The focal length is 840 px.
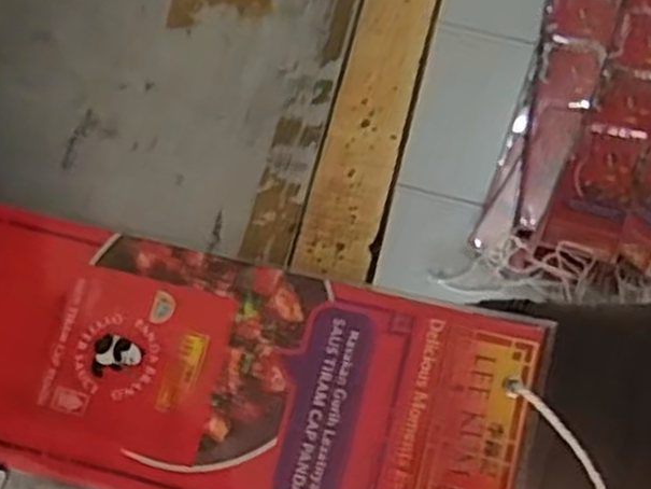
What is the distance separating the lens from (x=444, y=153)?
4.481ft

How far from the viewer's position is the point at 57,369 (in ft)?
1.142

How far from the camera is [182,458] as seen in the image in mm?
333

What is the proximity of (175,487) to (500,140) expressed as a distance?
3.726 feet

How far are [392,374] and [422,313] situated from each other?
0.093 ft

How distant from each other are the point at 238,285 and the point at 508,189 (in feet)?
3.435

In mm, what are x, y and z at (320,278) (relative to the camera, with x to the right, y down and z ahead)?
(-2, 15, 356)

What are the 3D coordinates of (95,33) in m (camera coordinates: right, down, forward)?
(-0.110, -0.100, 0.410)

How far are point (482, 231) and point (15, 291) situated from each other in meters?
1.033

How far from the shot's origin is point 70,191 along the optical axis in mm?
382

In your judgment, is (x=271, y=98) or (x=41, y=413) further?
(x=271, y=98)

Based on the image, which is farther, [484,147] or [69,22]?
[484,147]

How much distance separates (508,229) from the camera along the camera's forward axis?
1315 millimetres

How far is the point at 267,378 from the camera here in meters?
0.343

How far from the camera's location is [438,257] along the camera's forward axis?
4.292 feet

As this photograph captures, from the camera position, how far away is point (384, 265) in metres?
1.289

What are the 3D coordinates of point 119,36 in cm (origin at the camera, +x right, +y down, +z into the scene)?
(-9.8, -9.9, 40.7)

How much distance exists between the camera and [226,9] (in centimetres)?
40.4

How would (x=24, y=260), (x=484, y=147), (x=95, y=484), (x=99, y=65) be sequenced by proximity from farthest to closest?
(x=484, y=147) > (x=99, y=65) > (x=24, y=260) > (x=95, y=484)

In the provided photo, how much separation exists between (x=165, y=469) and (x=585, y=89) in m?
1.182

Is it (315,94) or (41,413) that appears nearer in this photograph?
(41,413)

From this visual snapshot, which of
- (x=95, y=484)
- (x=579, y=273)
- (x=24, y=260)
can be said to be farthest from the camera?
(x=579, y=273)
